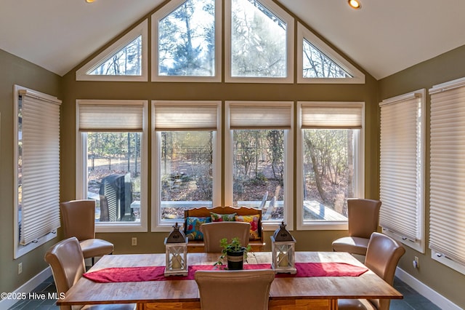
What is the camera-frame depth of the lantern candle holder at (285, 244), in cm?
227.0
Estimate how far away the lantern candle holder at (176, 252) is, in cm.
223.0
